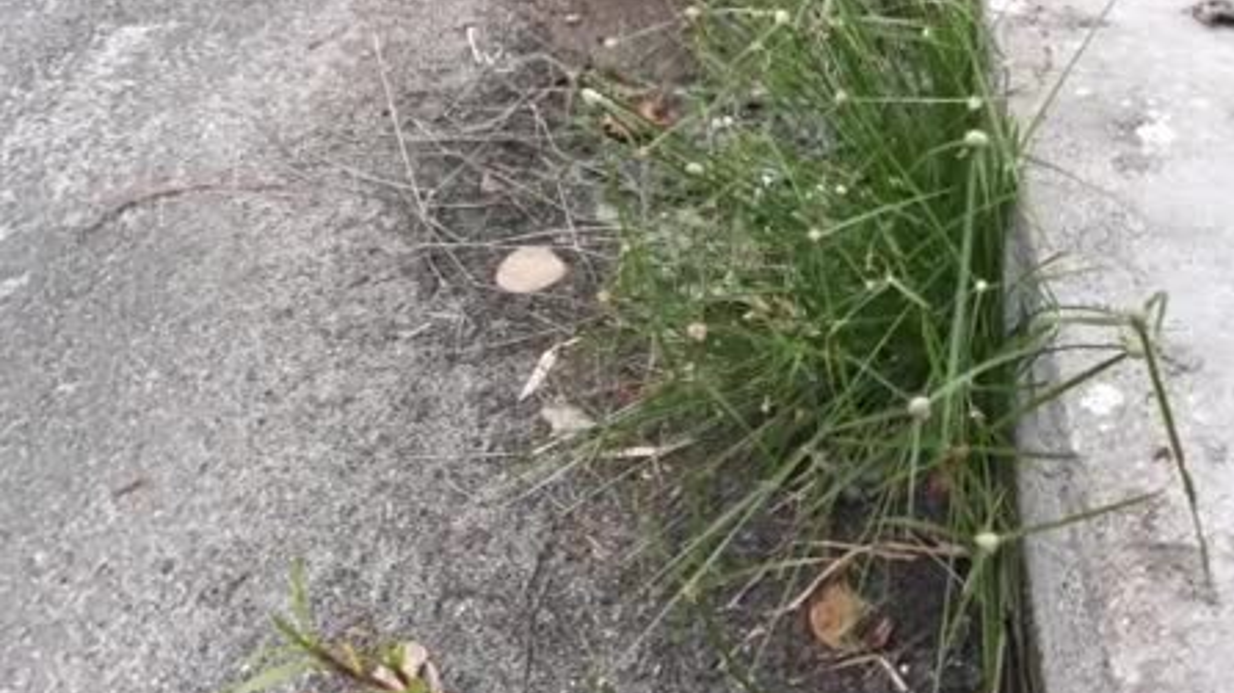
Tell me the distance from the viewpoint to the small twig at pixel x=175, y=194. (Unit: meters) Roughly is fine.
~1.16 m
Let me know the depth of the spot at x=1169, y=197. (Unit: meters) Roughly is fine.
~0.96 m
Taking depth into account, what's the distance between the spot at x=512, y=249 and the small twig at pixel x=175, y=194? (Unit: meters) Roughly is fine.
~0.18 m
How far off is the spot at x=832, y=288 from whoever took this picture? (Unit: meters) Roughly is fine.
~0.98 m
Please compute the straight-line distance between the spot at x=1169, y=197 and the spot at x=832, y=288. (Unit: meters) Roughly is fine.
~0.14 m
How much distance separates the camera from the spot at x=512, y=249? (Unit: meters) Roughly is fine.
~1.12 m
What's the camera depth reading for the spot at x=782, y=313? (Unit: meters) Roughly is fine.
~1.01 m
